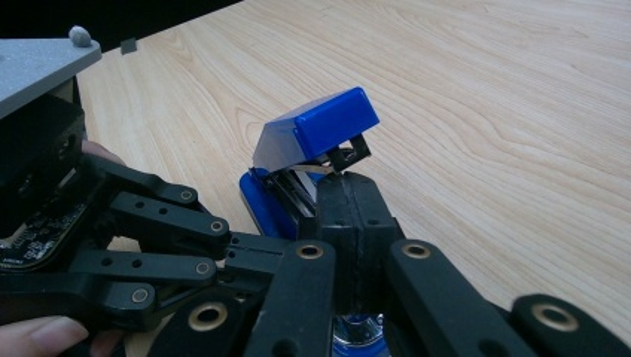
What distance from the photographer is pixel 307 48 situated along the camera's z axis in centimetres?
35.1

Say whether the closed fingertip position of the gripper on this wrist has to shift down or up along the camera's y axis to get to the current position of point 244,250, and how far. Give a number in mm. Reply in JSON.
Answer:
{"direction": "down", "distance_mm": 23}

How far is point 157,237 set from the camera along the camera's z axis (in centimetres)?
13.8

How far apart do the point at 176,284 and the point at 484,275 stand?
0.136m

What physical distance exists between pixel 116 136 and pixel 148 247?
0.193 meters

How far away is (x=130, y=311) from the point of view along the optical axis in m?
0.105

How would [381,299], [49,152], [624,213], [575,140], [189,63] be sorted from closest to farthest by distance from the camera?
[381,299] → [49,152] → [624,213] → [575,140] → [189,63]

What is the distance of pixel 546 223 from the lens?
16.6cm

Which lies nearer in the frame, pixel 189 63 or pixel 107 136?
pixel 107 136

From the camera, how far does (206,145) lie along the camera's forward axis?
0.261 meters

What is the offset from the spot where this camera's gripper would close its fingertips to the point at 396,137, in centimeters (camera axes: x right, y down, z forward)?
(4.9, -3.5, 11.7)

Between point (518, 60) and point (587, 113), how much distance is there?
8.1 centimetres

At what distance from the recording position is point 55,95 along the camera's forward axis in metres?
0.107

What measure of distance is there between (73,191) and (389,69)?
0.257 metres

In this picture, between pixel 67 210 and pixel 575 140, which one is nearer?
pixel 67 210

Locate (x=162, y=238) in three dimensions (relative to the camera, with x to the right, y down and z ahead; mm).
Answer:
(-65, 26, 138)

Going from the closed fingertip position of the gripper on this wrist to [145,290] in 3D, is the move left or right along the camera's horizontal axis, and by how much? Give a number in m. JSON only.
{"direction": "left", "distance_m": 0.067}

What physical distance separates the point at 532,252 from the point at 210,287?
0.150m

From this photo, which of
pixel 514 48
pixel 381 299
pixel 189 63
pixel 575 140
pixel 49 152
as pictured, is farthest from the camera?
pixel 189 63

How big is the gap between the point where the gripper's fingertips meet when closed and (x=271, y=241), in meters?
0.042

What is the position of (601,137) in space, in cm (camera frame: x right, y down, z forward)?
(17.9, -2.5, 20.0)

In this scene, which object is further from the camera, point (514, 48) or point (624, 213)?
point (514, 48)

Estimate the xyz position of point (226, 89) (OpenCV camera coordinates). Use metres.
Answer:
(-0.087, -0.087, 0.318)

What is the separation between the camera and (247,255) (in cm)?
12.9

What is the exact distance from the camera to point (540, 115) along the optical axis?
222 mm

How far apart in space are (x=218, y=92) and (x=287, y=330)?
303 mm

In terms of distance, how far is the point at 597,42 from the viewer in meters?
0.271
